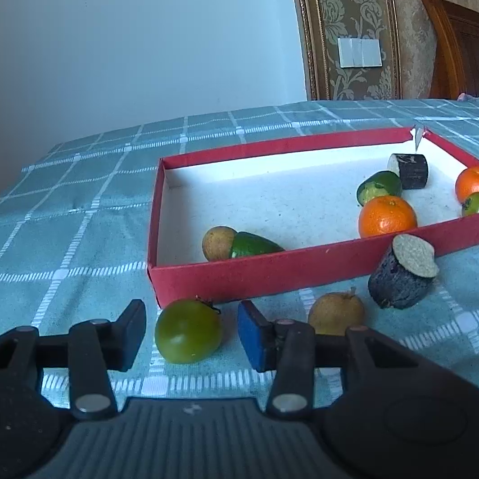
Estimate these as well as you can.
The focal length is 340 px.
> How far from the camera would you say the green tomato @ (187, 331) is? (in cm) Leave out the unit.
15.4
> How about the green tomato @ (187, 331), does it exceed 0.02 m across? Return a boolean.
true
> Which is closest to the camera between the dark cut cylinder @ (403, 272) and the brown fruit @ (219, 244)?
dark cut cylinder
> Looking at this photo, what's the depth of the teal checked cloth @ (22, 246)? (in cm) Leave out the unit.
30.3
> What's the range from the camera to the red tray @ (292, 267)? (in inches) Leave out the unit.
7.2
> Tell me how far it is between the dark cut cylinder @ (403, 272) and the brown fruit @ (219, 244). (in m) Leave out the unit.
0.115
